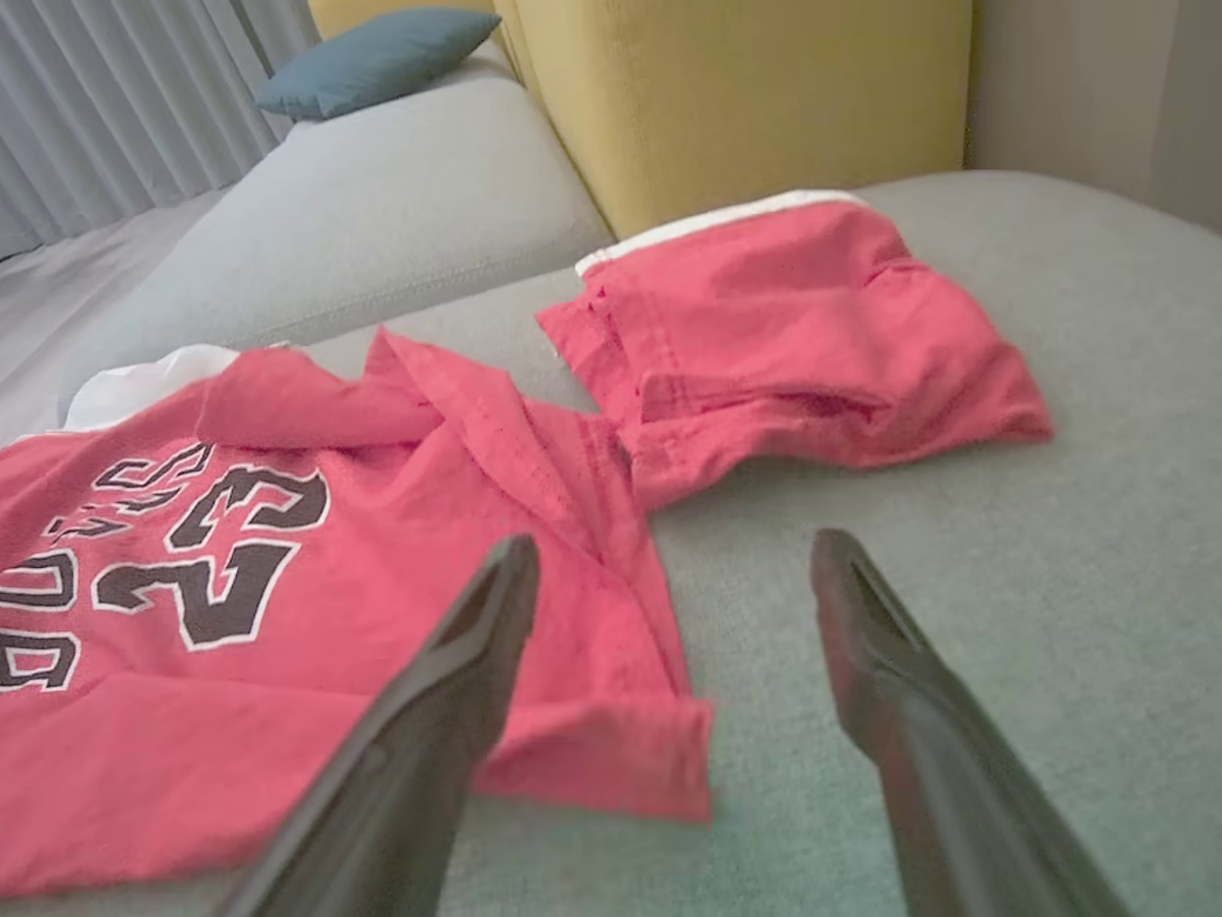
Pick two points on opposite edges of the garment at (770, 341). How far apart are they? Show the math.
Physical size: about 15.7 cm
Edges: (577, 376), (978, 305)
Size in pixels = sqrt((978 - 577)^2 + (376 - 305)^2) = 407 px
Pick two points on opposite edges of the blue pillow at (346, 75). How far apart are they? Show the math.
Physical size: about 57.0 cm
Edges: (268, 111), (484, 14)
Size in pixels = sqrt((484 - 268)^2 + (111 - 14)^2) = 237 px
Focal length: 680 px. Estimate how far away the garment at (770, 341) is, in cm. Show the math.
Depth = focal length * physical size / size in pixels = 680 * 15.7 / 407 = 26.2 cm
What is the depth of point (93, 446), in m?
0.33
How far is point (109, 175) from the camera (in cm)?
311.8
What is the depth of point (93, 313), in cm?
204.2
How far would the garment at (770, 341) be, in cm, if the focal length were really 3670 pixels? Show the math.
Depth = focal length * physical size / size in pixels = 3670 * 15.7 / 407 = 141.6 cm
